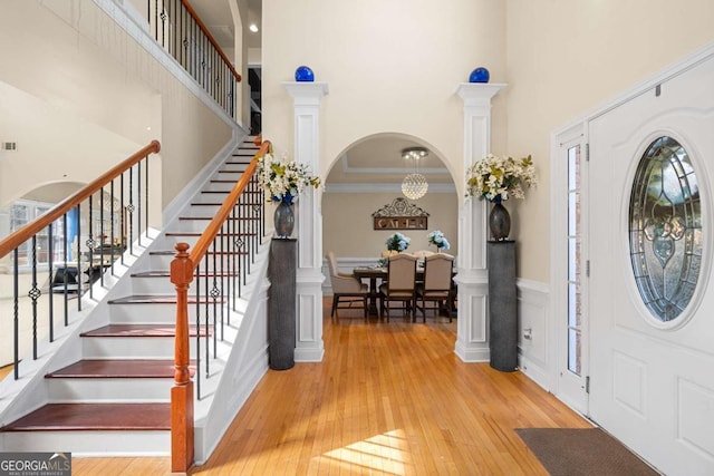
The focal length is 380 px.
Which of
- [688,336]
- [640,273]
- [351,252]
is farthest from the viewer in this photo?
[351,252]

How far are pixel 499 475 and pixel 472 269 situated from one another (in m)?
2.17

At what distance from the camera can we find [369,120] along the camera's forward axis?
3926 millimetres

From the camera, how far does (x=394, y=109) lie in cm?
393

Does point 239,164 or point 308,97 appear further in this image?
point 239,164

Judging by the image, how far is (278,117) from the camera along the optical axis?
13.0 feet

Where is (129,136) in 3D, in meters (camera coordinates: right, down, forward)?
(-2.35, -1.05, 3.94)

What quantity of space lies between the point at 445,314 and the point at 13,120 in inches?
249

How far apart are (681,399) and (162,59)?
4898mm

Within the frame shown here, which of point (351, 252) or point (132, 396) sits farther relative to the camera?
point (351, 252)

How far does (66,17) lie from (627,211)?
3993 mm

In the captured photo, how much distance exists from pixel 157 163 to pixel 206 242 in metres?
2.15

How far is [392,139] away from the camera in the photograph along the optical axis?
629cm

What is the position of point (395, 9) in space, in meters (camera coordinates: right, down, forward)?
(0.40, -2.36, 3.91)

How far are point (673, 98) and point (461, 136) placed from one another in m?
2.08

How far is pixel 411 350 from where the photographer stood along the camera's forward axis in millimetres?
4297

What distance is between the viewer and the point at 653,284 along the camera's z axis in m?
2.12

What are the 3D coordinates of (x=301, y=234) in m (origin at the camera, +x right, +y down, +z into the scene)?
(-0.56, -0.03, 3.87)

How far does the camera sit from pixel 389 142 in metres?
6.42

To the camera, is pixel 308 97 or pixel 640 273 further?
pixel 308 97

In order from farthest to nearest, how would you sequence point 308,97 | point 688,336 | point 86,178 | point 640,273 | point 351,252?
point 351,252
point 86,178
point 308,97
point 640,273
point 688,336

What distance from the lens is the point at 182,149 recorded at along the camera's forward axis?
4426 millimetres

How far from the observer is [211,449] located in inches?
86.7
